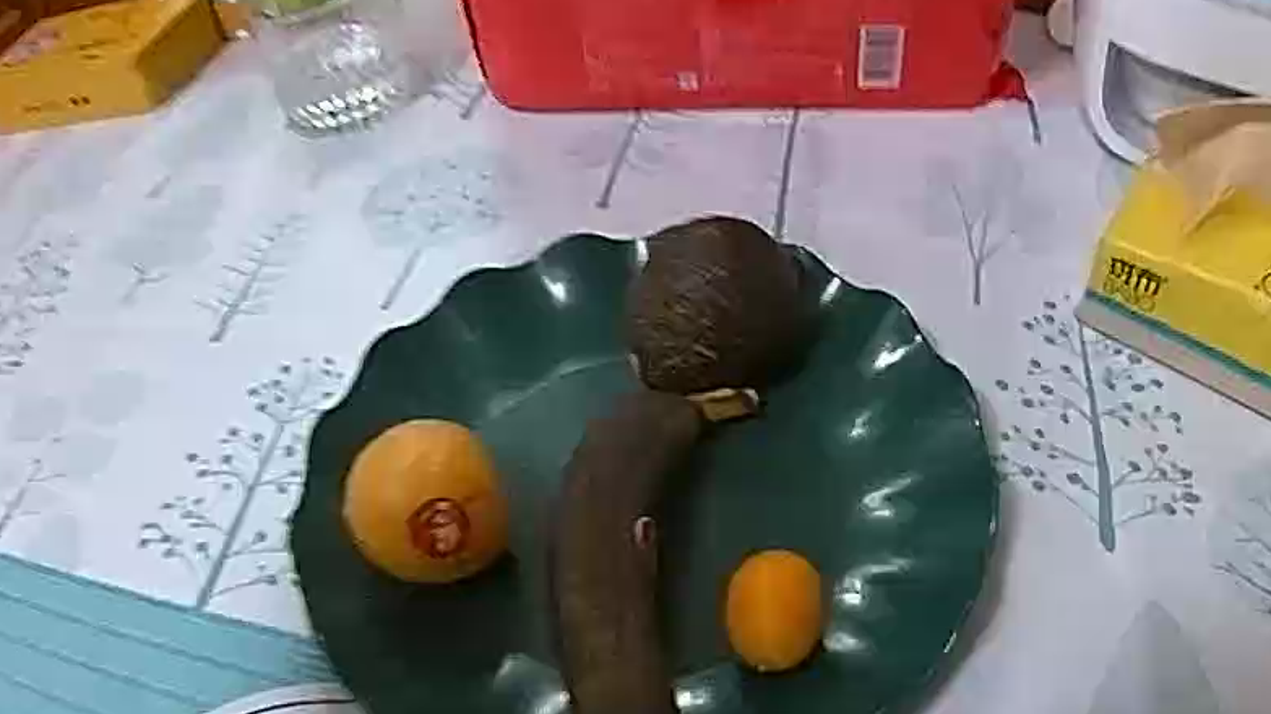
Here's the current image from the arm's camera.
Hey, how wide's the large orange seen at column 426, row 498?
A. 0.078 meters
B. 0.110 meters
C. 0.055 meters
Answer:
C
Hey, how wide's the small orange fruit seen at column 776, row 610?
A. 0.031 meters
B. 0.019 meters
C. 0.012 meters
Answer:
A
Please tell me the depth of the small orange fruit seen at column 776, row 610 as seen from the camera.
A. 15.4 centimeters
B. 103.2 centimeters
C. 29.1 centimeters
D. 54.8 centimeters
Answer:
C
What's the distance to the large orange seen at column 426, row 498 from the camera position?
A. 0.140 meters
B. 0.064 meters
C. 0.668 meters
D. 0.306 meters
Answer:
D
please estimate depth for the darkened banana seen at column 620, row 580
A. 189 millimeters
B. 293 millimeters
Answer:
B
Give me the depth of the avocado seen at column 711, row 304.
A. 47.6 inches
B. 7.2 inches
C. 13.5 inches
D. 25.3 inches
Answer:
C
